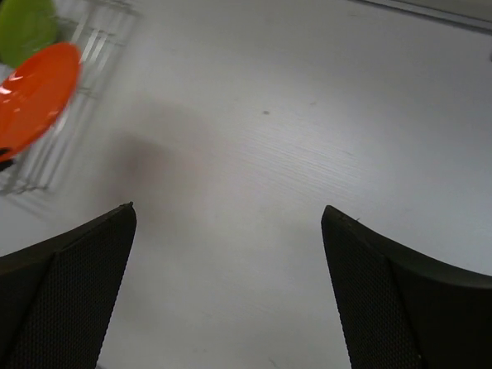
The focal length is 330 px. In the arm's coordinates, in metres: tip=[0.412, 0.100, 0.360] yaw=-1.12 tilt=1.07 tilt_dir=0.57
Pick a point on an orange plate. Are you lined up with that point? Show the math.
Orange plate: at (27, 103)
Going straight down, the gripper lands at: (288, 225)
Gap right in the picture ≈ -0.252 m
Gap up in the picture ≈ 0.121 m
Picture right, in the arm's axes = (cos(yaw), sin(yaw)) = (cos(-1.12), sin(-1.12)) = (0.436, -0.900)
Picture up, in the arm's axes = (-sin(yaw), cos(yaw)) = (0.900, 0.436)
Move = gap right × picture right + gap up × picture up = -0.252 × (0.436, -0.900) + 0.121 × (0.900, 0.436) = (-0.001, 0.280) m
New position = tip + move = (0.412, 0.100) + (-0.001, 0.280) = (0.411, 0.380) m
Distance to move = √((-0.001)² + 0.280²) = 0.280 m
Lined up (within 0.02 m)? 0.280 ≥ 0.02, so no
